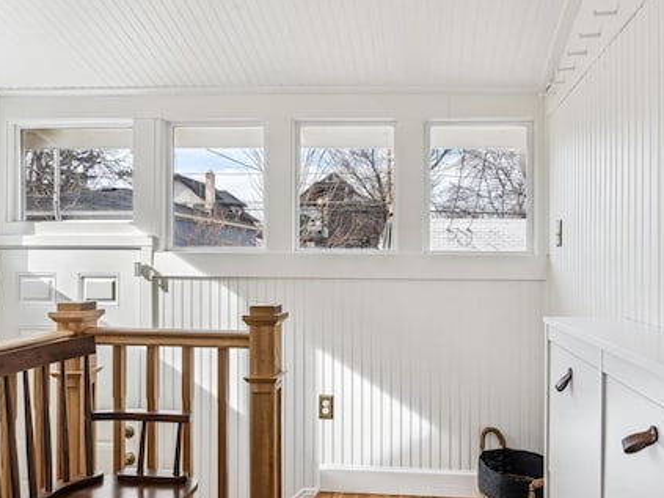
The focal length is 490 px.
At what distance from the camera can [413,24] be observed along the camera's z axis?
220 cm

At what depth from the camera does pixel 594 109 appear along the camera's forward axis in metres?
1.82

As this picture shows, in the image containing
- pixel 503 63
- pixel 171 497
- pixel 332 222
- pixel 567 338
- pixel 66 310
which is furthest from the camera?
pixel 332 222

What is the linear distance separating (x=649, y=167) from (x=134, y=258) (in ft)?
8.58

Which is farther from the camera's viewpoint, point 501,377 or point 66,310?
point 501,377

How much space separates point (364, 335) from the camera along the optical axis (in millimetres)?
2679

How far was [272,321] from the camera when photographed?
1.60 metres

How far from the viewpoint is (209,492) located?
2.74m

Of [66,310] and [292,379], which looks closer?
[66,310]

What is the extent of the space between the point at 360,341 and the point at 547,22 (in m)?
1.83

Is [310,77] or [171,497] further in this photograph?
[310,77]

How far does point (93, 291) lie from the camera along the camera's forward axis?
2.97 meters

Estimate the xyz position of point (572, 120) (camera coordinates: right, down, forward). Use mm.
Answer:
(1096, -587, 2096)

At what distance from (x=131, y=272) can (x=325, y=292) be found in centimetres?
112

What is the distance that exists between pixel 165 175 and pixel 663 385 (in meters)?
2.77

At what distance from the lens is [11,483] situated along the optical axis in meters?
1.48

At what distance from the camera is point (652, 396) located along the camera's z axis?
2.65 ft

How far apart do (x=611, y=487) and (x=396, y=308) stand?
1.72 metres

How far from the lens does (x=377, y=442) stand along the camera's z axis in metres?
2.64

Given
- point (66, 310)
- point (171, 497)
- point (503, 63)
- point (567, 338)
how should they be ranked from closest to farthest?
point (567, 338) < point (171, 497) < point (66, 310) < point (503, 63)

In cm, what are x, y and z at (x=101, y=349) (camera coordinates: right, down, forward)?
(-127, 57, 292)

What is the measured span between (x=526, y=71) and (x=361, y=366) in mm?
1796

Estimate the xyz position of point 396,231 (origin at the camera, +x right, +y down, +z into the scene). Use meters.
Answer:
(0.37, -0.10, 2.70)
